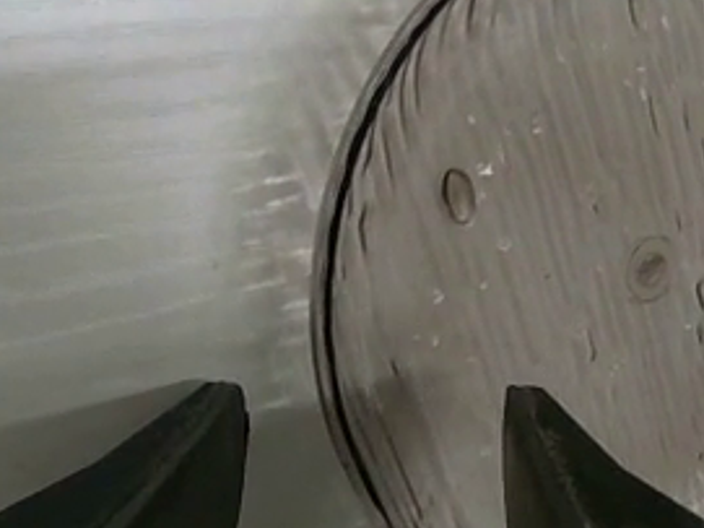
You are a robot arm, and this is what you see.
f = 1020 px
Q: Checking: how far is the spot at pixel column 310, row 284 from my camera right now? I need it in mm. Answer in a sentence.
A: The spot at pixel column 310, row 284 sits 153 mm from the camera.
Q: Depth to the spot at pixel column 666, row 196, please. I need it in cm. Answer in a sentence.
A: In this image, the depth of the spot at pixel column 666, row 196 is roughly 17.9 cm.
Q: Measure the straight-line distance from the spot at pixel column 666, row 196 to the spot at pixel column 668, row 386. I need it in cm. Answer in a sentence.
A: As the crow flies, the spot at pixel column 666, row 196 to the spot at pixel column 668, row 386 is 3.7 cm.
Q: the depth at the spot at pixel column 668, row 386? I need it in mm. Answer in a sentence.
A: Seen from the camera, the spot at pixel column 668, row 386 lies at a depth of 190 mm.
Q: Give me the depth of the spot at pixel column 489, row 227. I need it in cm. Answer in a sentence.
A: From the lens, the spot at pixel column 489, row 227 is about 16.4 cm away.
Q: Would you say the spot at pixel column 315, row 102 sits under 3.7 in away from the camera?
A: No
